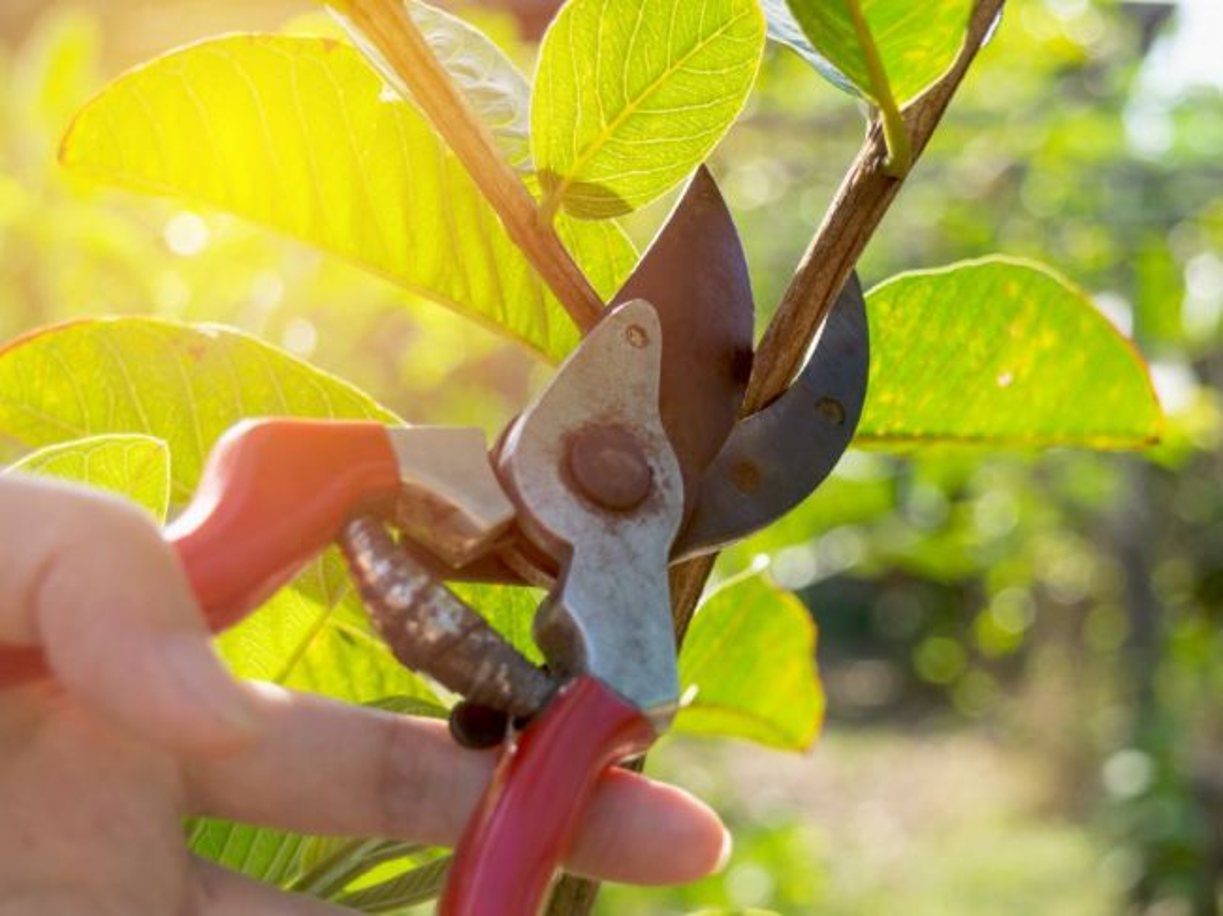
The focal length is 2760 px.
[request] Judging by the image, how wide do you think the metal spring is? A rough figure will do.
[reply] 11 millimeters
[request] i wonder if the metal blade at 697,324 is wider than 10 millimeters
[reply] Yes
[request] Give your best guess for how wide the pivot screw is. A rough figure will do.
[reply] 13 millimeters
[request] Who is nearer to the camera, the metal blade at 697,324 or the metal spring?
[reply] The metal spring
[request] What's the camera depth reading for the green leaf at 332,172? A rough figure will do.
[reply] 419 millimeters
